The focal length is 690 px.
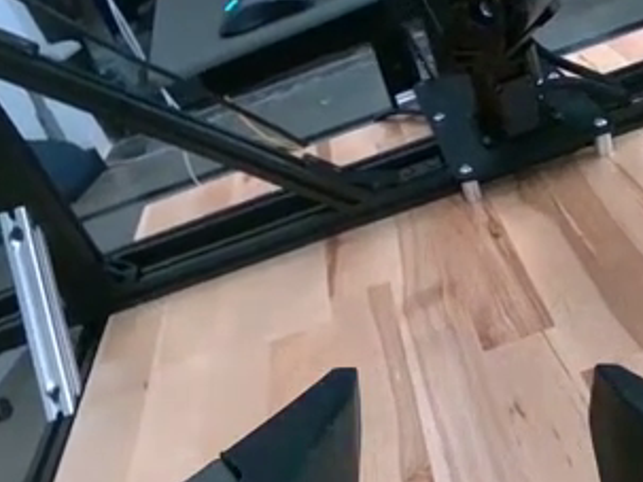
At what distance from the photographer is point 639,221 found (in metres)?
0.421

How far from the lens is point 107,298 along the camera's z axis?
1.875 feet

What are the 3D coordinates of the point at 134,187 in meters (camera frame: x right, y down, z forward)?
(-0.780, -0.223, 3.080)

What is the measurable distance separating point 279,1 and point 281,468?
0.893m

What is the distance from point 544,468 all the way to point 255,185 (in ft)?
1.420

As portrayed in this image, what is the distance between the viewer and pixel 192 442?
0.415 m

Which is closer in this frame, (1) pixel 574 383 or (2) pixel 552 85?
(1) pixel 574 383

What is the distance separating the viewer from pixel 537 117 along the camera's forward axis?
51.5cm

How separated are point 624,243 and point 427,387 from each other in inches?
6.21

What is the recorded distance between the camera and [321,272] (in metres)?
0.513

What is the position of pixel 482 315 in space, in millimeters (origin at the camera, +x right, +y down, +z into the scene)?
(99, 45, 405)

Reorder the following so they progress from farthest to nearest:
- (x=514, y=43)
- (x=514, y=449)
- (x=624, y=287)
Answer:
(x=514, y=43) > (x=624, y=287) > (x=514, y=449)

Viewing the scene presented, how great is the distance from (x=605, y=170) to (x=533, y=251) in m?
0.101

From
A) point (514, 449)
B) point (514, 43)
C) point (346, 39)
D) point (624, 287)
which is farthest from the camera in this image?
point (346, 39)

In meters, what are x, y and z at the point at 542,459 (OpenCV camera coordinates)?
(0.104, 0.103, 0.307)

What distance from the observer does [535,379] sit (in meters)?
0.349

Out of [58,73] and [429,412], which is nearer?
[429,412]

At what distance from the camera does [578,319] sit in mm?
372

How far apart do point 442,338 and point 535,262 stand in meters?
0.083

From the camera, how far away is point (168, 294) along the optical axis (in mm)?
572

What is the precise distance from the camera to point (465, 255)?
462 mm

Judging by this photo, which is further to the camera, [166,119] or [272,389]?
[166,119]

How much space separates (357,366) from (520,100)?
24.0 cm
